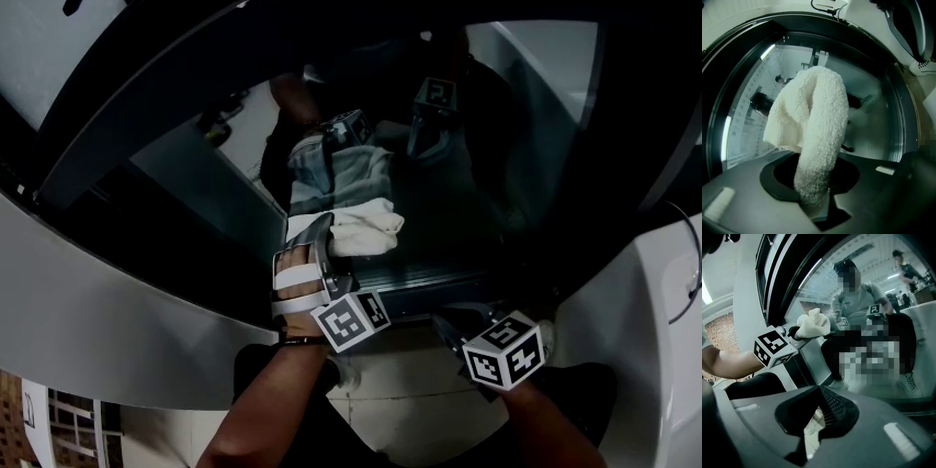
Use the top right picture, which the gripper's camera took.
Input: What's the range from the camera to the cloth at pixel (814, 128)? Reply in plain English.
Output: 6.8 centimeters.
Input: What's the spatial distance between the point at (847, 141) and the cloth at pixel (814, 128)? Reply in plain English.
Output: Approximately 91.8 centimeters.
Input: Farther one, the point at (818, 126) or the point at (844, 77)? Reply in plain English.
Output: The point at (844, 77) is further away.
Input: Compute the depth of the point at (823, 83) in camera coordinates. Reply in plain English.
Output: I'd say 7.5 centimeters.
Input: Need depth of the point at (769, 128) from the camera. Reply in plain English.
Output: The camera is 7.1 centimeters from the point at (769, 128).
